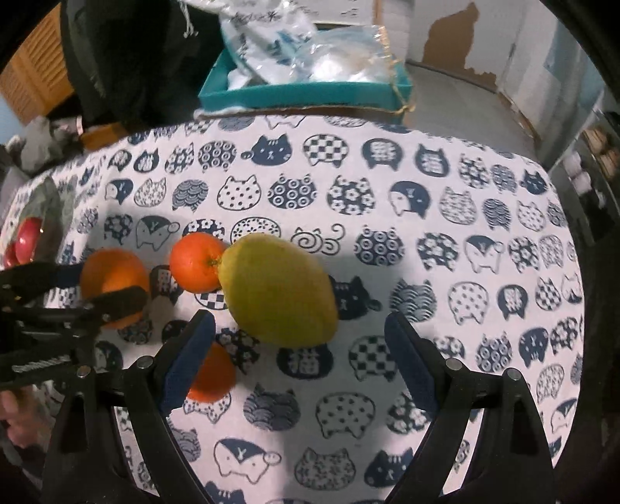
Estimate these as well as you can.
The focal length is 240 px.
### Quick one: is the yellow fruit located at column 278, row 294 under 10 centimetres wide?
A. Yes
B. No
A

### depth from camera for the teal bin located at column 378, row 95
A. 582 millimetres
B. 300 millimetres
B

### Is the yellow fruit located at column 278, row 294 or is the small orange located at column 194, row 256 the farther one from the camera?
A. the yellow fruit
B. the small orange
B

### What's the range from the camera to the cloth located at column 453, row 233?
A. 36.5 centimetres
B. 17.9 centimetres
B

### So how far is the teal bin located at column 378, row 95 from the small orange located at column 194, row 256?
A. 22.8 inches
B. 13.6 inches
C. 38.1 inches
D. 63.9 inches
B

